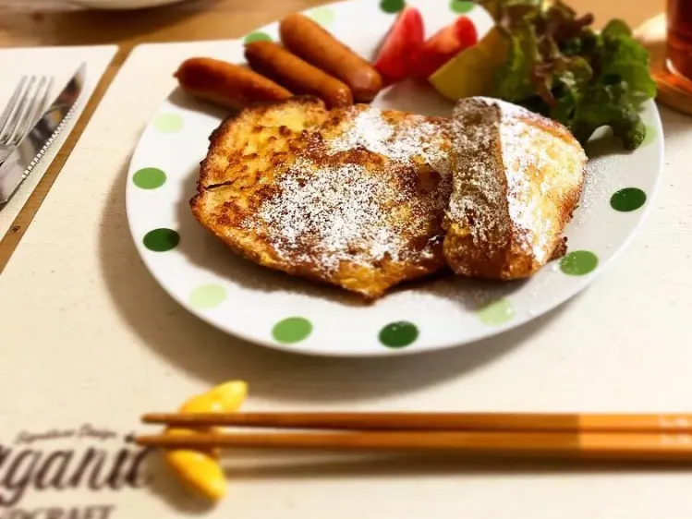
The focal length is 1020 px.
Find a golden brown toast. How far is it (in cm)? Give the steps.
Position in the image: (330, 192)
Edges: (200, 175), (444, 207)
Apparent size = sqrt((444 - 200)^2 + (207 - 175)^2) = 246 px
Real size ≈ 10.0 cm
Distance from the camera = focal length * real size / apparent size = 1020 * 10.0 / 246 = 41.5 cm
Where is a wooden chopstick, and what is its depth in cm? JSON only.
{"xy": [546, 448], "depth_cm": 34.3}
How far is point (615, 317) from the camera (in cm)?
39.1
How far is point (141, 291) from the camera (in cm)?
41.0
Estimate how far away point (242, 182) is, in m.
0.426
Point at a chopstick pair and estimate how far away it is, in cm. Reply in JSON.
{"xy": [524, 434], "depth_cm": 34.6}
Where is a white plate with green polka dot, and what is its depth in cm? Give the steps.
Position in the image: (326, 306)
Edges: (130, 224), (640, 224)
Apparent size = 640 - 130 = 510 px
Real size ≈ 19.6 cm
Distance from the camera = focal length * real size / apparent size = 1020 * 19.6 / 510 = 39.2 cm
